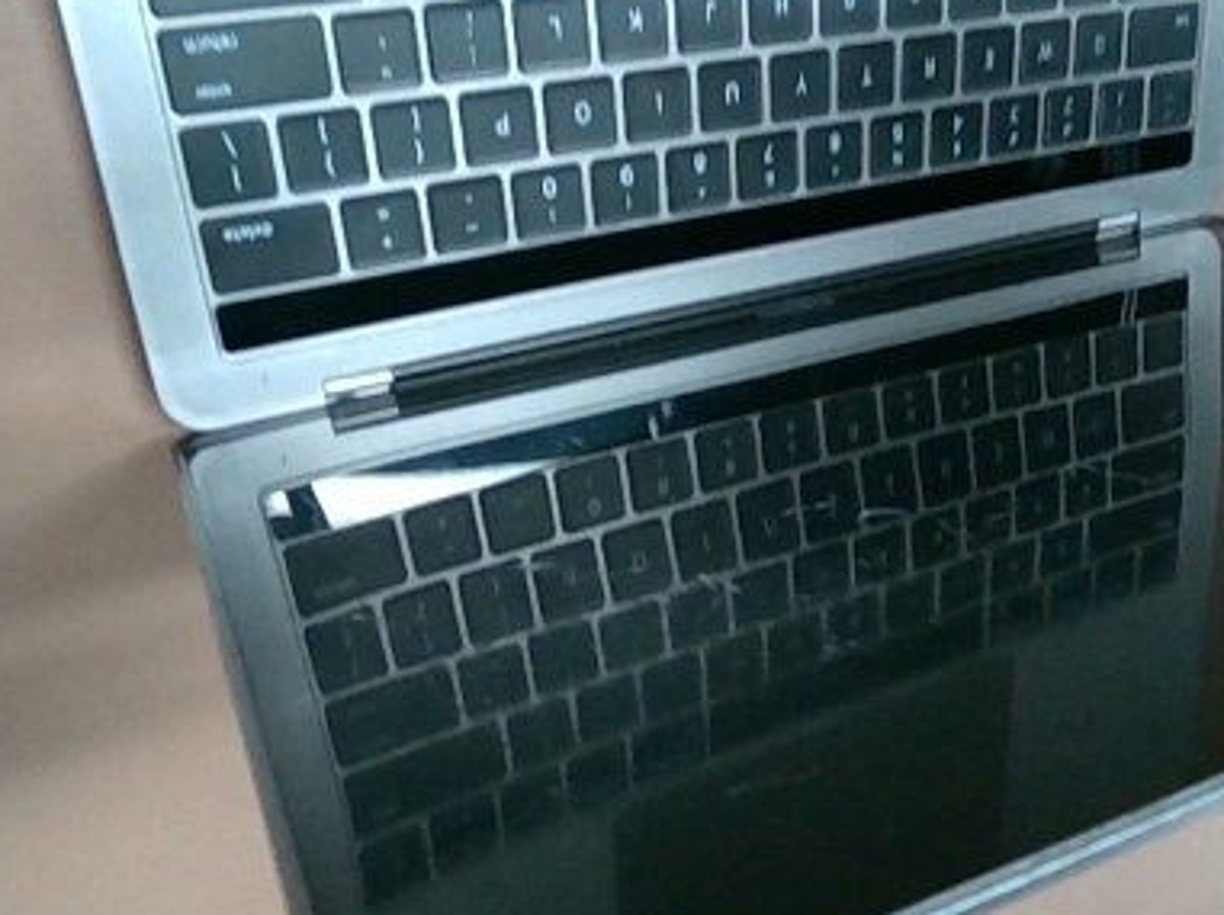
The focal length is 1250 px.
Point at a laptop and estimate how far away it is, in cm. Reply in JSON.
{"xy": [660, 78], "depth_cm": 28.6}
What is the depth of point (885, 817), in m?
0.126
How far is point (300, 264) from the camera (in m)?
0.264
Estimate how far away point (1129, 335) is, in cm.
26.9
